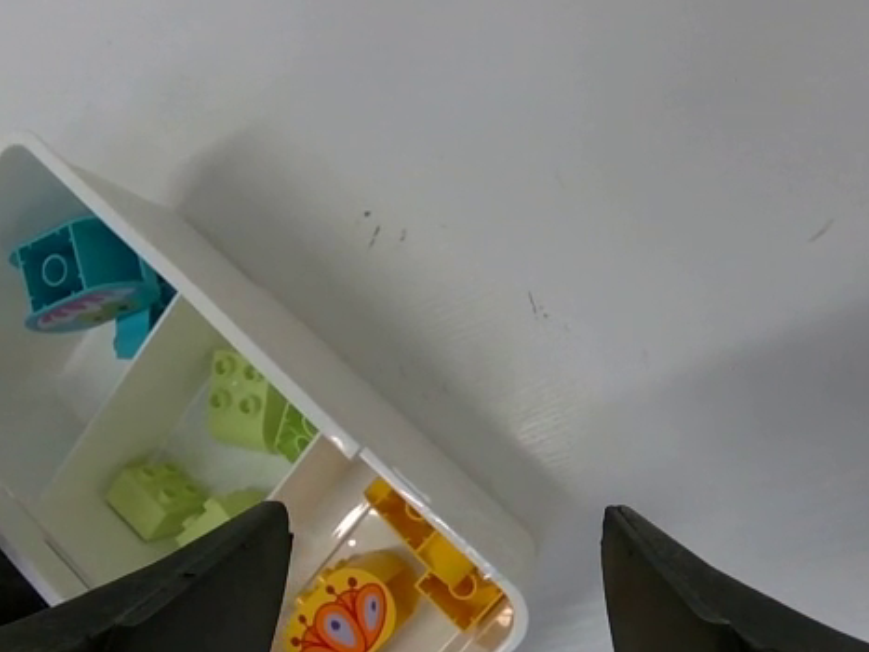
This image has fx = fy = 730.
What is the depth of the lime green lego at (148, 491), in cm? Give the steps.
True size: about 4.0 cm
Edges: (126, 468), (183, 526)
Apparent size = sqrt((183 - 126)^2 + (526 - 468)^2) = 81 px
Distance = focal length * true size / apparent size = 730 * 4.0 / 81 = 36.0 cm
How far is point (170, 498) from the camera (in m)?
0.357
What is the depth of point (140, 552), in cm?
35.2
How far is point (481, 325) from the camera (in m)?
0.340
